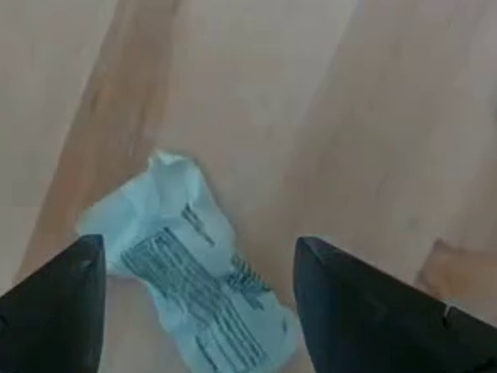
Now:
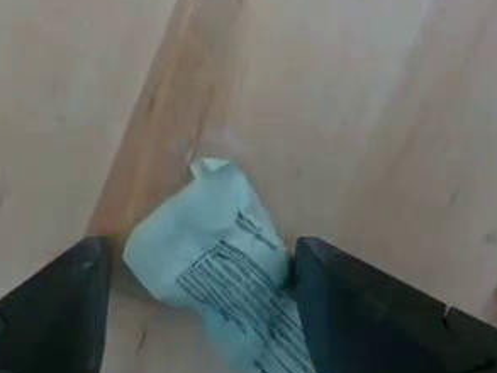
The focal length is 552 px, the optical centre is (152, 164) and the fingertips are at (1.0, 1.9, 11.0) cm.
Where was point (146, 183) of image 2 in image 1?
[93, 174]
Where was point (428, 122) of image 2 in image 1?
[353, 119]
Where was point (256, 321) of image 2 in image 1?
[193, 301]
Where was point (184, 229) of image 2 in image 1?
[132, 216]
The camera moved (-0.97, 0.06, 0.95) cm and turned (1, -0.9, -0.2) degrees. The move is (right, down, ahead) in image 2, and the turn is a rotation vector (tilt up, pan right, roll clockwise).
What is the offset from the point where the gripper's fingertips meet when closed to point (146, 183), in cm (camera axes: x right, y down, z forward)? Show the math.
In image 1: (93, 174)
Lens distortion: small
Without the rotation = (93, 174) rotated by (-1, 0.9, 0.2) degrees = (102, 183)
Disparity in x = 102 − 146 = -44 px
Pixels from centre = 102 − 152 = -50 px
Depth = (focal length × move right − pixels from centre × move ahead) ÷ disparity = (552 × (-0.97) − (-50) × 0.95) ÷ (-44) = (-535.44 − (-47.5)) ÷ (-44) = -487.94 ÷ (-44) = 11.1 cm
Right of the camera = (x − centre x) × depth ÷ focal length = (146 − 152) × 11.1 ÷ 552 = -0.1 cm
Down from the camera = (y − centre y) × depth ÷ focal length = (183 − 164) × 11.1 ÷ 552 = 0.4 cm
Offset = (right, down, depth) − fingertips = (-0.1, 0.4, 11.1) − (1.0, 1.9, 11.0) = (-1.1, -1.5, 0.1) cm
Between the fingers? maybe
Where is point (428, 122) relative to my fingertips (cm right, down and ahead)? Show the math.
In image 1: (353, 119)
Lens distortion: small
Without the rotation = (353, 119) rotated by (-1, 0.9, 0.2) degrees = (363, 129)
Disparity in x = 363 − 428 = -65 px
Pixels from centre = 363 − 152 = 211 px
Depth = (focal length × move right − pixels from centre × move ahead) ÷ disparity = (552 × (-0.97) − 211 × 0.95) ÷ (-65) = (-535.44 − 200.45) ÷ (-65) = -735.89 ÷ (-65) = 11.3 cm
Right of the camera = (x − centre x) × depth ÷ focal length = (428 − 152) × 11.3 ÷ 552 = 5.7 cm
Down from the camera = (y − centre y) × depth ÷ focal length = (122 − 164) × 11.3 ÷ 552 = -0.9 cm
Offset = (right, down, depth) − fingertips = (5.7, -0.9, 11.3) − (1.0, 1.9, 11.0) = (4.7, -2.8, 0.3) cm
Between the fingers? no
